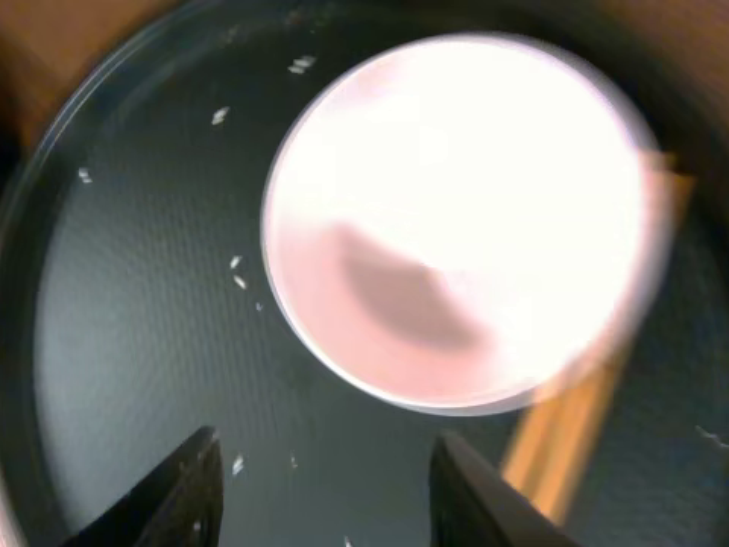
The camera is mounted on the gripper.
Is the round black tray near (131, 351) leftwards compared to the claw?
Yes.
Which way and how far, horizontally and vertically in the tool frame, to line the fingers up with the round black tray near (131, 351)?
Left 3.8 in and down 2.8 in.
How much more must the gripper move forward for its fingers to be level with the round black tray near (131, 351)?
5.6 in.
